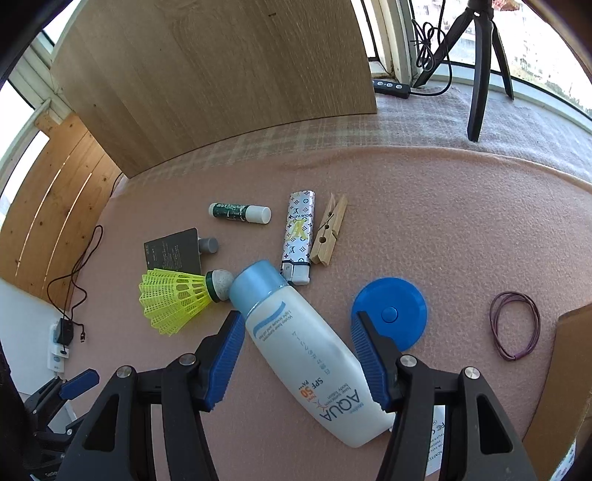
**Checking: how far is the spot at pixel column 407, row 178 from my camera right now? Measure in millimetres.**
174 millimetres

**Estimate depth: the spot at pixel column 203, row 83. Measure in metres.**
0.219 metres

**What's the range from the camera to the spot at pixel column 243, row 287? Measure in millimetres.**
155 millimetres

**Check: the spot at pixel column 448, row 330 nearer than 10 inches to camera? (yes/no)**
Yes

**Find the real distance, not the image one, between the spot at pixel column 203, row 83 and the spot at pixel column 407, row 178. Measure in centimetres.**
27.7 centimetres

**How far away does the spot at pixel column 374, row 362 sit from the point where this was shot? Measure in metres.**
0.080 metres

